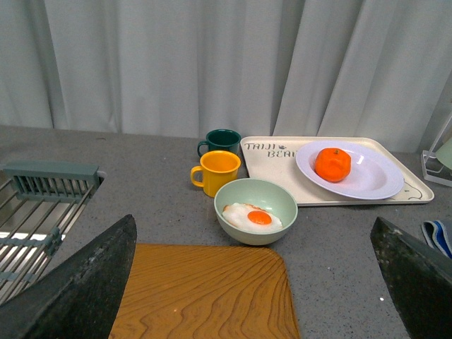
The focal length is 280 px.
> How wide is the orange where the fingers would close on it? Use inches.
About 2.9 inches.
> Which object has the greater depth, the wooden board or the sink rack?
The sink rack is deeper.
